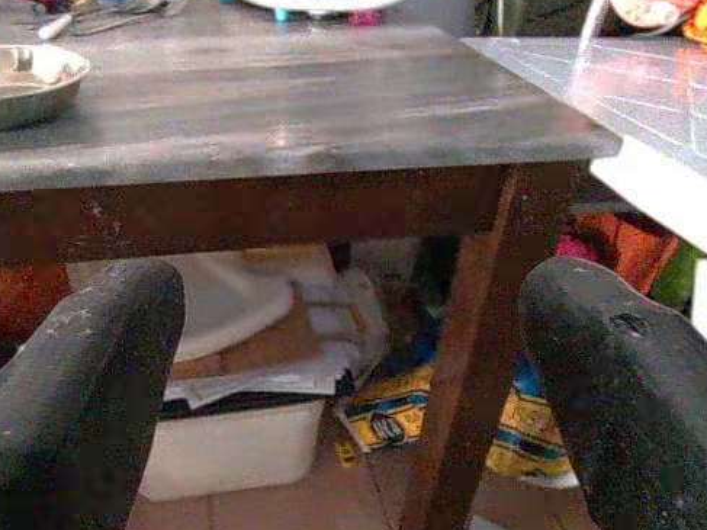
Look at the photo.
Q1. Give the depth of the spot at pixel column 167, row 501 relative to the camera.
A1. ~36.0 inches

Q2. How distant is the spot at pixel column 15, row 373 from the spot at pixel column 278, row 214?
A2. ~14.2 inches

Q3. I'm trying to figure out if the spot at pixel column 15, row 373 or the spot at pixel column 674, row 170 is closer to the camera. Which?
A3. the spot at pixel column 15, row 373

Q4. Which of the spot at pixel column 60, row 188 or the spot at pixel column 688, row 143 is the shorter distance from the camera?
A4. the spot at pixel column 60, row 188

